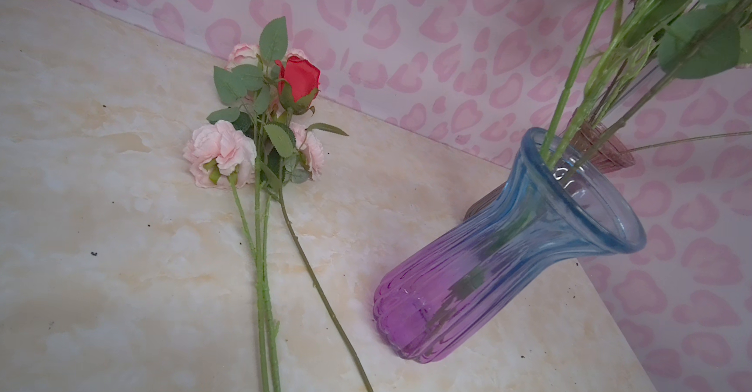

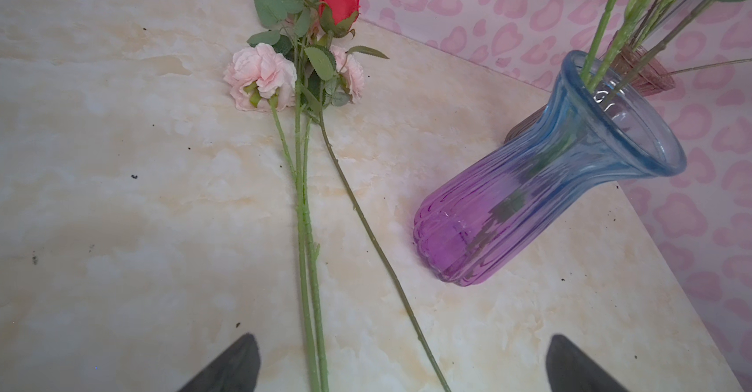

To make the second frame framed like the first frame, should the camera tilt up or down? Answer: up
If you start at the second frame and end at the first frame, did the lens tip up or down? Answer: up
